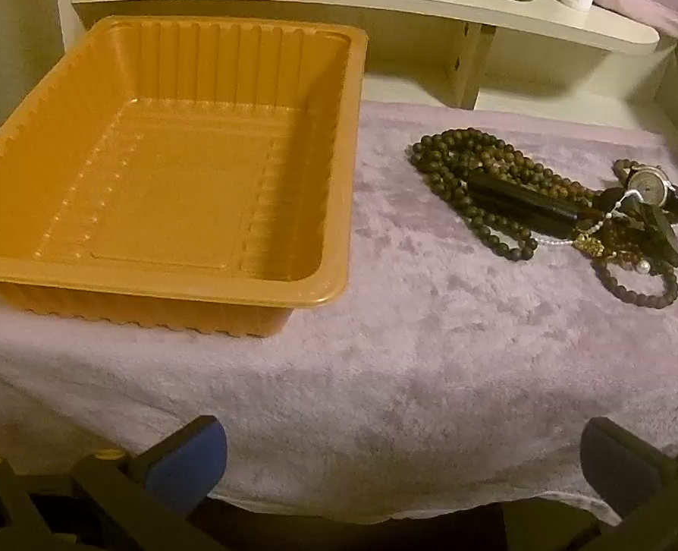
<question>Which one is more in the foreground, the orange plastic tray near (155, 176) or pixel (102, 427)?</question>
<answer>pixel (102, 427)</answer>
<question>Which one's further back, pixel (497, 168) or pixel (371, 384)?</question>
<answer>pixel (497, 168)</answer>
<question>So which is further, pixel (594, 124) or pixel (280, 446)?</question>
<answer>pixel (594, 124)</answer>
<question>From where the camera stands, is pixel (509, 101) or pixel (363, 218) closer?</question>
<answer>pixel (363, 218)</answer>
